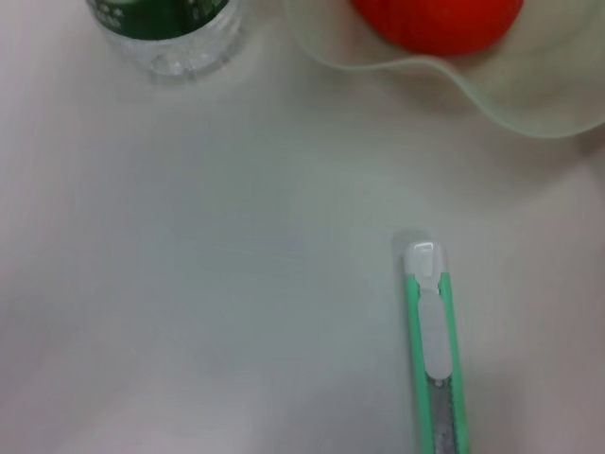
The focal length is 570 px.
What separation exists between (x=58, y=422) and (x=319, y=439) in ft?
0.294

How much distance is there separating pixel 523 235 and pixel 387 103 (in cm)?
7.5

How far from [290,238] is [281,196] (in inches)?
0.71

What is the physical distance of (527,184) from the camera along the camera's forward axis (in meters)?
0.222

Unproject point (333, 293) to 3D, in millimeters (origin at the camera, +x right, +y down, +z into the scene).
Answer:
(9, 24, 209)

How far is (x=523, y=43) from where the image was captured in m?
0.241

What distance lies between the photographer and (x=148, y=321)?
0.683ft

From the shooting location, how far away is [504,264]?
8.32 inches

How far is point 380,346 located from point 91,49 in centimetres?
17.4

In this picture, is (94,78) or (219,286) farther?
(94,78)

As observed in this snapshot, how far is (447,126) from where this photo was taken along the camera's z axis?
231 mm

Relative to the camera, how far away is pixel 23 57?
0.814 ft

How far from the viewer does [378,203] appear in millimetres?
221

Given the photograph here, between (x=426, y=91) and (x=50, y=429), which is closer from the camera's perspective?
(x=50, y=429)

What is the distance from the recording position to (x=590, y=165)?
22.3 cm

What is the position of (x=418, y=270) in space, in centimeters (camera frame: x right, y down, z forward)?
(4.0, 1.5, 21.1)

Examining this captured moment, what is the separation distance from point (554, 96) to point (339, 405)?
14.4cm

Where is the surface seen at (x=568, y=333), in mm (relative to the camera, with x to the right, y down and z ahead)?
(91, 37, 202)

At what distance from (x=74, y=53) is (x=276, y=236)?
12.2 cm

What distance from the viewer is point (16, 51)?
0.817 ft
